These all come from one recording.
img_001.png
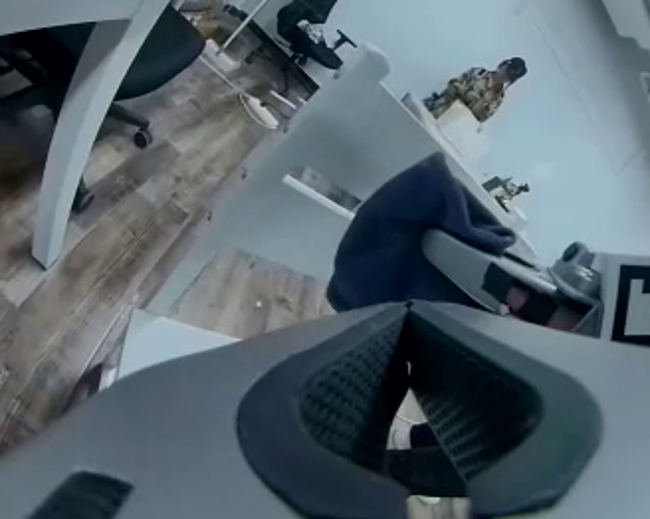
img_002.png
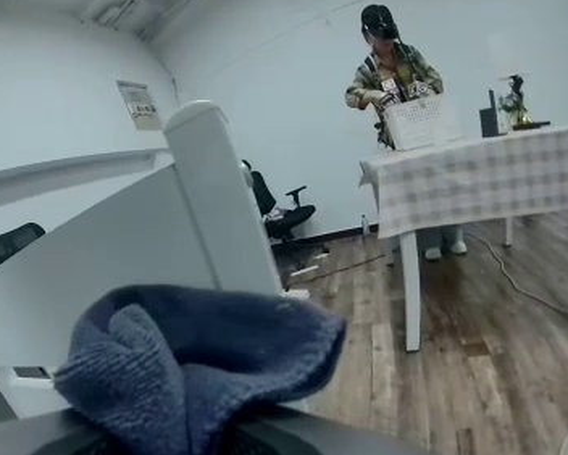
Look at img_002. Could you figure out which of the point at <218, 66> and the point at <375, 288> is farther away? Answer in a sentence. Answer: It would be the point at <218, 66>.
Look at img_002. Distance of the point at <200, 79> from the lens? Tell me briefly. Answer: 8.1 ft from the camera.
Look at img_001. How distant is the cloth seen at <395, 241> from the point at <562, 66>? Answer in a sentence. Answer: The distance is about 10.7 ft.
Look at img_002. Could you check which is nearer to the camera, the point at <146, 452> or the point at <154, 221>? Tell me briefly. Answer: Going with the point at <146, 452>.
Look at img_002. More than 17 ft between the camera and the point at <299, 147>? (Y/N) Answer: N
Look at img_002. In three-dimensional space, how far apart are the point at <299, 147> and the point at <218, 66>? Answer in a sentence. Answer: It's about 3.9 ft.
